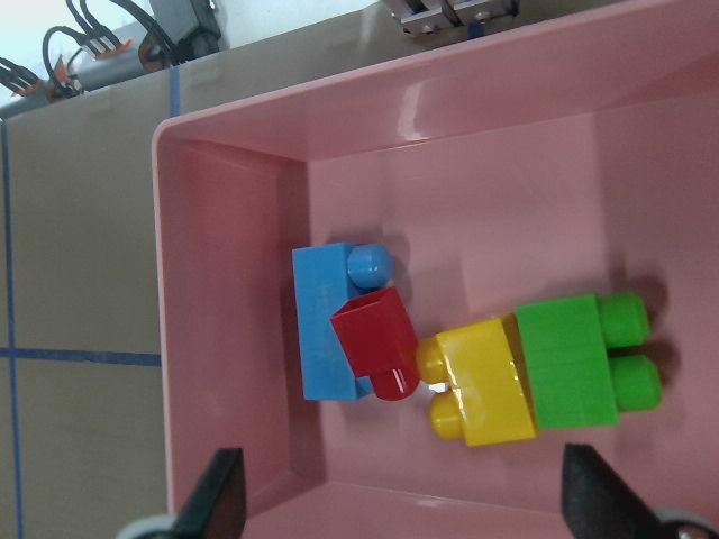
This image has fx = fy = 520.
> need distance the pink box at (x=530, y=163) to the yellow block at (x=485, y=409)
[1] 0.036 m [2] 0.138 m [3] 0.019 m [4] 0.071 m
[2]
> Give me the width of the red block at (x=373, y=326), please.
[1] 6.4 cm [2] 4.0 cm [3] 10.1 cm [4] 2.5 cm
[2]
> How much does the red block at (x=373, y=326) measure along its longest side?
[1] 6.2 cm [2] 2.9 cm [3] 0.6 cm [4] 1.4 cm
[1]
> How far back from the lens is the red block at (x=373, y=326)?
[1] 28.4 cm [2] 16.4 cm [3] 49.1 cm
[1]
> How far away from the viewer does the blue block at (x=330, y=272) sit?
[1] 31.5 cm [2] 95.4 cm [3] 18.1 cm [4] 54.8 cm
[1]
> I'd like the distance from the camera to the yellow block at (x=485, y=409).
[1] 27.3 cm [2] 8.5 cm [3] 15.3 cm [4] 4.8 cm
[1]
